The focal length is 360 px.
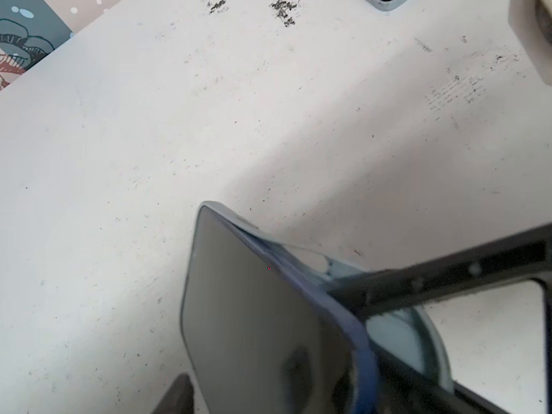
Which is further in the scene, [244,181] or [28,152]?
[28,152]

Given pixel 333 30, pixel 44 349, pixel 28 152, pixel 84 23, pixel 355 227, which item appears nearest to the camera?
pixel 355 227

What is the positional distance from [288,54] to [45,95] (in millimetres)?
332

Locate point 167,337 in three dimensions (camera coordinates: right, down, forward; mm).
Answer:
(-86, 96, 295)

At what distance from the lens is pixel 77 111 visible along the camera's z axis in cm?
43.7

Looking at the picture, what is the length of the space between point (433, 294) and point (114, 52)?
491 mm

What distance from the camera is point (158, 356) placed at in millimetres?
292

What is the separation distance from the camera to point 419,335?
0.103m

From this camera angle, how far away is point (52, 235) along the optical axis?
37.4 centimetres

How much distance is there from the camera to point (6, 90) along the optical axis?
502mm

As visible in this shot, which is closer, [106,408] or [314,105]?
[106,408]

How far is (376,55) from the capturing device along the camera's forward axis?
33.8 centimetres

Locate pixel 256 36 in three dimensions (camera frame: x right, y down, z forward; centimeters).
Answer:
(-2.2, -17.8, 39.5)

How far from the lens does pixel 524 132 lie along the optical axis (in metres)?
0.273

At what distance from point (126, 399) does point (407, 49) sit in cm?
36.5

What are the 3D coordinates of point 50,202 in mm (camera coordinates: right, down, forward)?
(-245, -6, 393)

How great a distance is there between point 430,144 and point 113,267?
293 millimetres

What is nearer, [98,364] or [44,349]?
[98,364]

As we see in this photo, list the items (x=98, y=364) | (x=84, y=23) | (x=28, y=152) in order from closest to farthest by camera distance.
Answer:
(x=98, y=364) → (x=28, y=152) → (x=84, y=23)

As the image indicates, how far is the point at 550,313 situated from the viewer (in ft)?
0.273

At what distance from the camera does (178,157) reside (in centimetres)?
36.3

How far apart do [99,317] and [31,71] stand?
375 millimetres

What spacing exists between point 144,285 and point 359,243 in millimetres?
186
